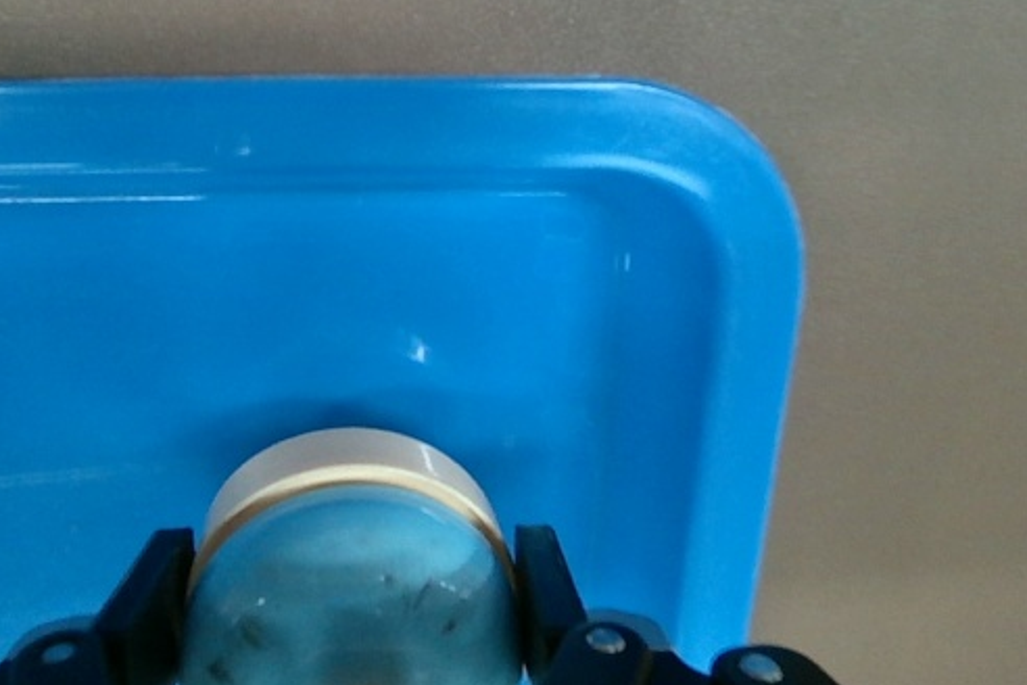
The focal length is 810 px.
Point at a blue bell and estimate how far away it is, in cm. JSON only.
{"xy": [351, 598], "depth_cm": 12.2}
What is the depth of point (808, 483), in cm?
18.6
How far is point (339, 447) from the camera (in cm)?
14.5
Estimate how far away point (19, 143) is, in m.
0.125
